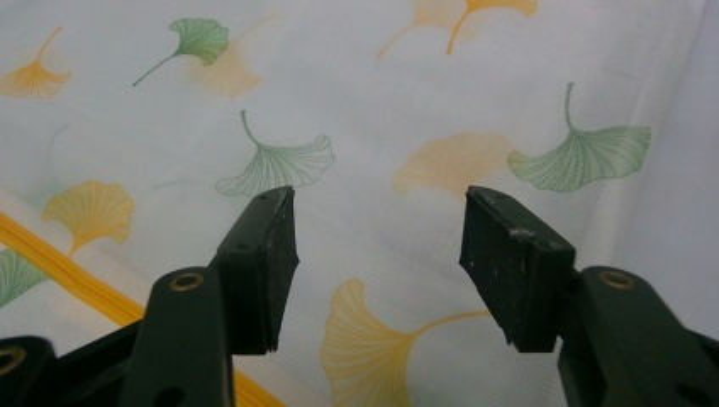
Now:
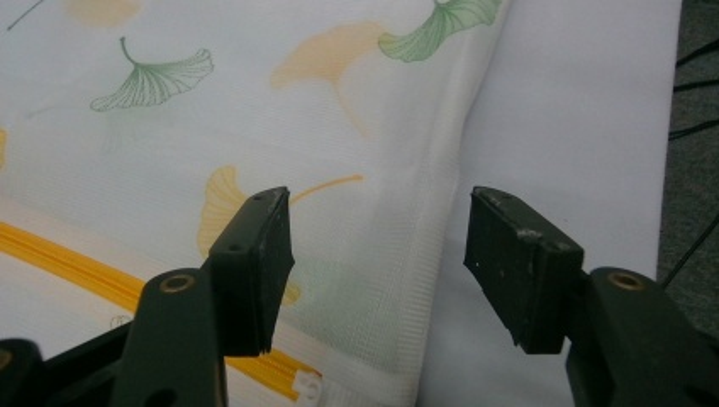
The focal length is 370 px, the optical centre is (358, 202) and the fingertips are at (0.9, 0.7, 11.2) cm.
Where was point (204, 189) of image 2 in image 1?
[329, 301]
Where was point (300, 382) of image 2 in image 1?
out of view
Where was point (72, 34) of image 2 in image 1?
[195, 101]
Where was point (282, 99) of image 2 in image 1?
[406, 206]
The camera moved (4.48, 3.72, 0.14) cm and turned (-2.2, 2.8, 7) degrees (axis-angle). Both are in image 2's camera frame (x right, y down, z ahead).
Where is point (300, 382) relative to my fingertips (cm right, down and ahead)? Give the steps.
Same point in image 1: out of view, so can't triangulate
Depth: about 12.1 cm
Right of the camera = (x - centre x) * depth / focal length = (300 - 358) * 12.1 / 370 = -1.9 cm
Down from the camera = (y - centre y) * depth / focal length = (382 - 202) * 12.1 / 370 = 5.9 cm
Offset = (right, down, depth) - fingertips = (-1.9, 5.9, 12.1) - (0.9, 0.7, 11.2) = (-2.8, 5.2, 0.9) cm
Between the fingers? no
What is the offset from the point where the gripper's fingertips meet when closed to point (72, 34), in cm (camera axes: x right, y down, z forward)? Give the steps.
Same point in image 1: (195, 101)
Lens distortion: small
Corrected for the turn = (195, 101) rotated by (2.2, -2.8, -7) degrees = (159, 106)
Shift in x = 159 - 72 = 87 px
Pixels from centre = 159 - 358 = -199 px
Depth = (focal length * move right - pixels from centre * move ahead) / shift = (370 * 4.48 - (-199) * 0.14) / 87 = (1657.6 - (-27.86)) / 87 = 1685.46 / 87 = 19.4 cm
Right of the camera: about -15.2 cm
Down from the camera: about -8.9 cm
Offset = (right, down, depth) - fingertips = (-15.2, -8.9, 19.4) - (0.9, 0.7, 11.2) = (-16.1, -9.6, 8.2) cm
Between the fingers? no
